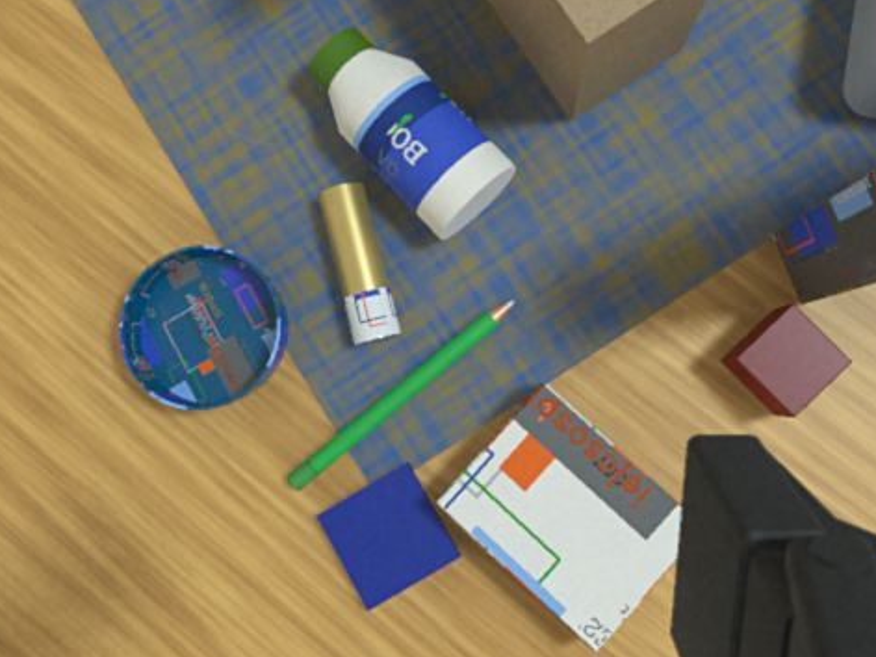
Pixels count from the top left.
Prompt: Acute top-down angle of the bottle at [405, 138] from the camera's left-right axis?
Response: 47°

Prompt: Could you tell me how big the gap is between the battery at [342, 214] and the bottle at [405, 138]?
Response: 0.01m

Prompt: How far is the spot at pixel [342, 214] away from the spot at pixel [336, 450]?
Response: 0.10m

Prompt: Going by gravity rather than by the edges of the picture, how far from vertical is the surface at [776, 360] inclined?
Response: 90°

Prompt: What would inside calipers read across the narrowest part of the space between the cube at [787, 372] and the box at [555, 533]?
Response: 0.06m

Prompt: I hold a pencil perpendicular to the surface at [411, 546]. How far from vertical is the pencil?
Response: 0°

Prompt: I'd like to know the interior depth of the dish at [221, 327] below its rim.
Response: 0.02m

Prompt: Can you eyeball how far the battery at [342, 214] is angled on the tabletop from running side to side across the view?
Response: 75°

